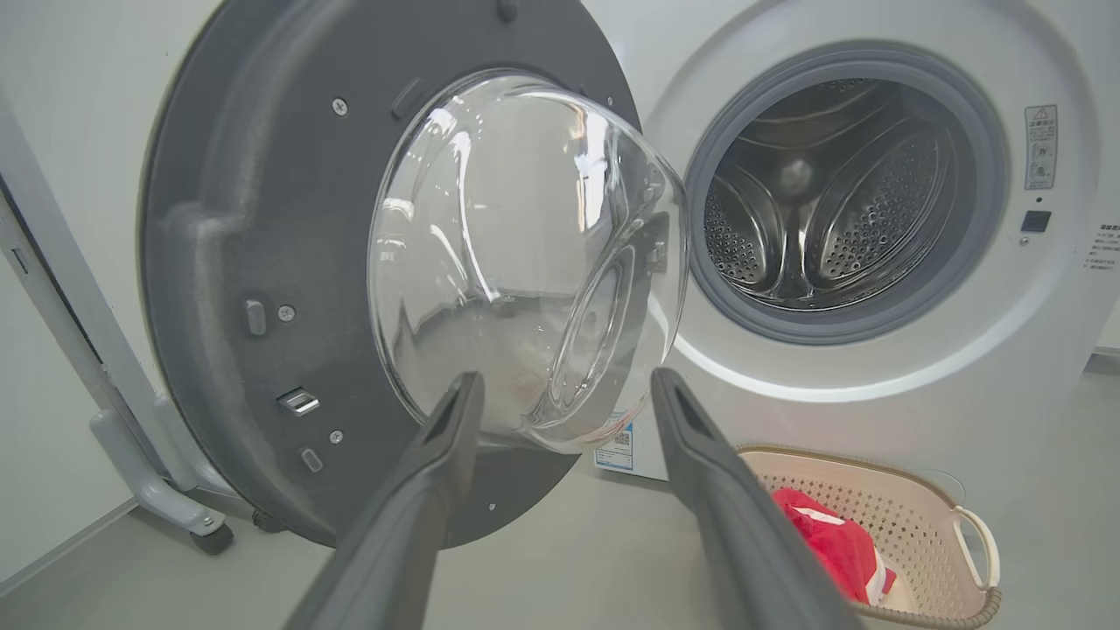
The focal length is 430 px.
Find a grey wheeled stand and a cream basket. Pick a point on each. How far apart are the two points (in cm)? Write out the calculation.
Grey wheeled stand: at (172, 506), depth ≈ 65.0 cm
Cream basket: at (939, 598), depth ≈ 45.7 cm
Difference across the image ≈ 103.1 cm
Depth difference = 65.0 - 45.7 = 19.3 cm
Total distance = √(difference across the image² + depth difference²) = √(103.1² + 19.3²) = 104.9 cm
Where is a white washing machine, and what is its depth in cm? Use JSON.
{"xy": [931, 364], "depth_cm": 49.0}
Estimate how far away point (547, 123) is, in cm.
27.3
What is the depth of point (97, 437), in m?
0.630
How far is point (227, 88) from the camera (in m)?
0.166
